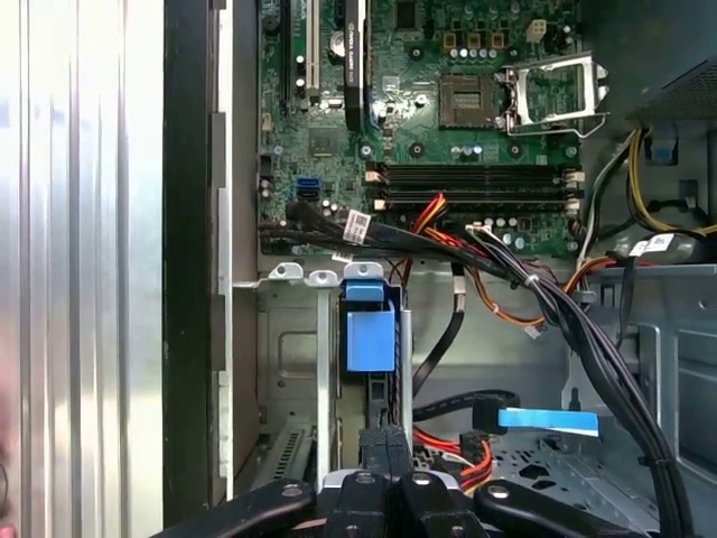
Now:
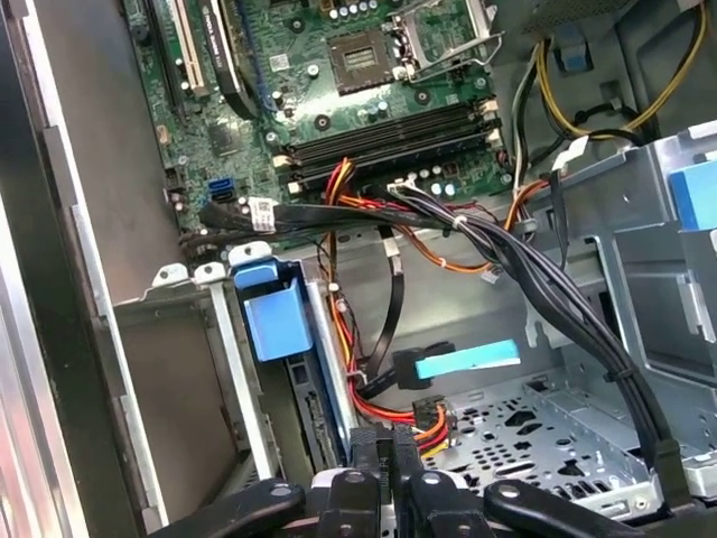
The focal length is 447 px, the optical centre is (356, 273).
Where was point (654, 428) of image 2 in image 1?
[679, 520]
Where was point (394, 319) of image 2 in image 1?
[442, 350]
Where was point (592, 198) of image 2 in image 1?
[663, 293]
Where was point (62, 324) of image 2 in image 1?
[187, 294]
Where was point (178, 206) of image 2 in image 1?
[265, 193]
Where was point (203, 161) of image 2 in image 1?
[296, 156]
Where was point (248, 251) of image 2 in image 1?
[362, 268]
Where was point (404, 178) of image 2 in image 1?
[482, 222]
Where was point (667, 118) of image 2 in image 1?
out of view
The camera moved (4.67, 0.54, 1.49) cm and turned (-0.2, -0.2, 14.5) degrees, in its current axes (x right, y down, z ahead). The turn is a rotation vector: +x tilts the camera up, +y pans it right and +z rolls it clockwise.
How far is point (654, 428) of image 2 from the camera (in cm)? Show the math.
Match in image 1: (679, 520)
Lens distortion: small
Without the rotation = (679, 520) rotated by (0.2, 0.2, -14.5) degrees = (732, 430)
Shift in x = 732 - 654 = 78 px
Pixels from centre = 732 - 356 = 376 px
Depth = (focal length · move right - pixels from centre · move ahead) / shift = (447 · 4.67 - 376 · 1.49) / 78 = (2087.49 - 560.24) / 78 = 1527.25 / 78 = 19.6 cm
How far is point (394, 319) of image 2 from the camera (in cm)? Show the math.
Match in image 1: (442, 350)
Lens distortion: small
Without the rotation = (442, 350) rotated by (0.2, 0.2, -14.5) degrees = (460, 324)
Shift in x = 460 - 394 = 66 px
Pixels from centre = 460 - 356 = 104 px
Depth = (focal length · move right - pixels from centre · move ahead) / shift = (447 · 4.67 - 104 · 1.49) / 66 = (2087.49 - 154.96) / 66 = 1932.53 / 66 = 29.3 cm
